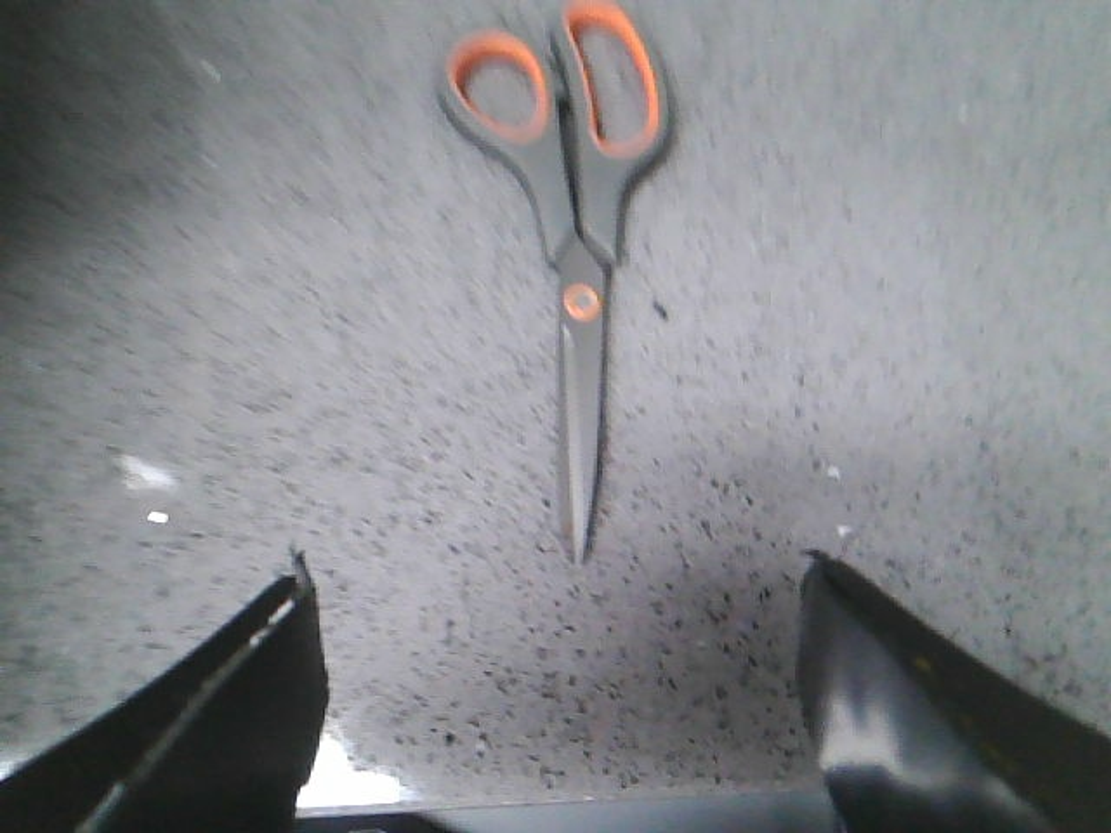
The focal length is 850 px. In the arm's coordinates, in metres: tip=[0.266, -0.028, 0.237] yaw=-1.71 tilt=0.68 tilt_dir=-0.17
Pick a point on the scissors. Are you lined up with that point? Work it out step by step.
Scissors: at (577, 174)
Going straight down, the gripper lands at: (556, 655)
Offset right in the image ≈ 0.011 m
Offset up in the image ≈ 0.150 m
Image right, in the arm's axes = (cos(yaw), sin(yaw)) = (cos(-1.71), sin(-1.71)) = (-0.139, -0.990)
Image up, in the arm's axes = (-sin(yaw), cos(yaw)) = (0.990, -0.139)
Move = offset right · image right + offset up · image up = 0.011 · (-0.139, -0.990) + 0.150 · (0.990, -0.139) = (0.147, -0.032) m
Goal = tip + move = (0.266, -0.028) + (0.147, -0.032) = (0.413, -0.060) m
Distance to move = √(0.147² + (-0.032)²) = 0.150 m
Lined up (within 0.02 m)? 0.150 ≥ 0.02, so no
